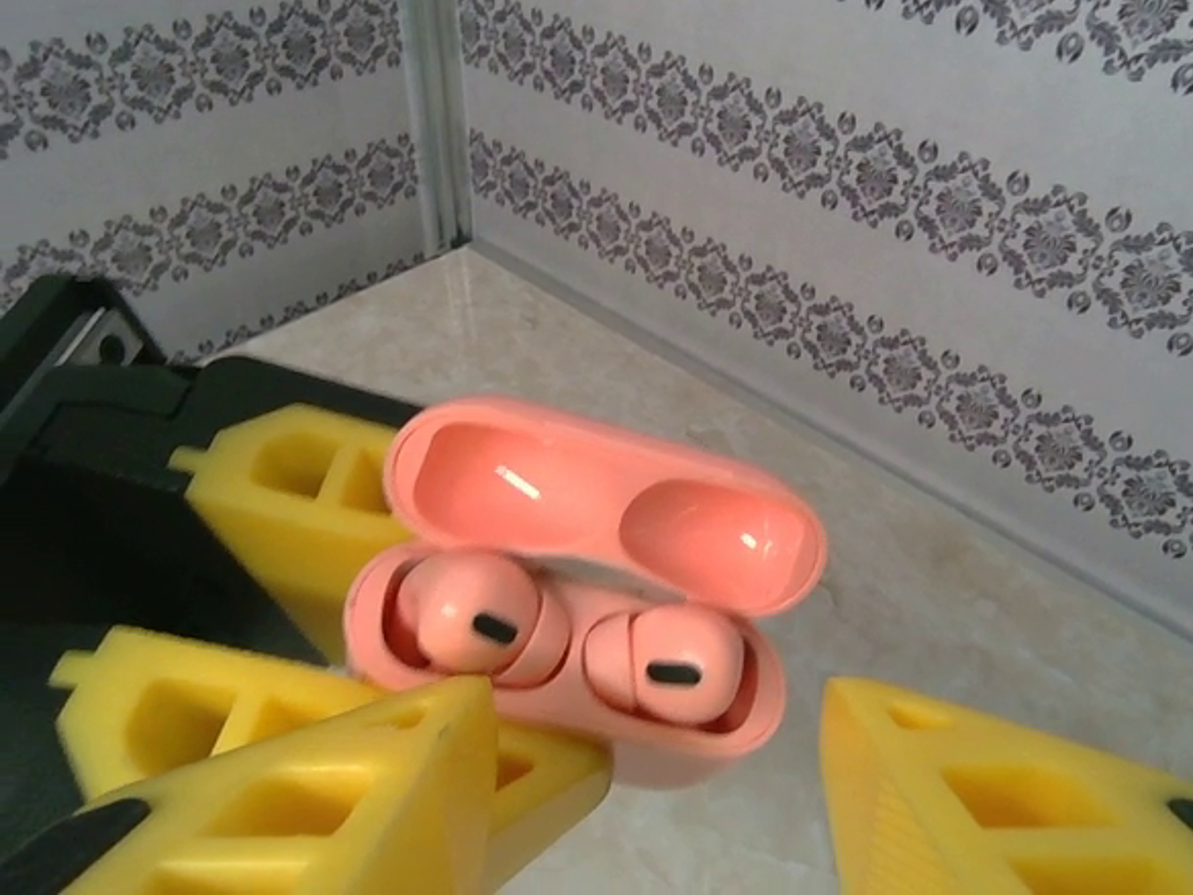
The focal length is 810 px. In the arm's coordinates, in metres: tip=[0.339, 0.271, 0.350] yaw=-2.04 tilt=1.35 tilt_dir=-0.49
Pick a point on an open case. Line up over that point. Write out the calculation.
Open case: pixel (685, 734)
Going straight down, the gripper lands at: (653, 762)
Gap right in the image ≈ 0.004 m
Gap up in the image ≈ 0.004 m
Image right, in the arm's axes = (cos(yaw), sin(yaw)) = (cos(-2.04), sin(-2.04)) = (-0.452, -0.892)
Image up, in the arm's axes = (-sin(yaw), cos(yaw)) = (0.892, -0.452)
Move = gap right · image right + gap up · image up = 0.004 · (-0.452, -0.892) + 0.004 · (0.892, -0.452) = (0.002, -0.005) m
New position = tip + move = (0.339, 0.271) + (0.002, -0.005) = (0.341, 0.266) m
Distance to move = √(0.002² + (-0.005)²) = 0.005 m
Lined up before the move (within 0.02 m)? 0.005 < 0.02, so yes
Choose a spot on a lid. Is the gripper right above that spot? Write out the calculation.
Lid: pixel (603, 497)
Going straight down, the gripper lands at: (653, 762)
Gap right in the image ≈ -0.007 m
Gap up in the image ≈ 0.025 m
Image right, in the arm's axes = (cos(yaw), sin(yaw)) = (cos(-2.04), sin(-2.04)) = (-0.452, -0.892)
Image up, in the arm's axes = (-sin(yaw), cos(yaw)) = (0.892, -0.452)
Move = gap right · image right + gap up · image up = -0.007 · (-0.452, -0.892) + 0.025 · (0.892, -0.452) = (0.025, -0.005) m
New position = tip + move = (0.339, 0.271) + (0.025, -0.005) = (0.364, 0.266) m
Distance to move = √(0.025² + (-0.005)²) = 0.025 m
Lined up (within 0.02 m)? 0.025 ≥ 0.02, so no
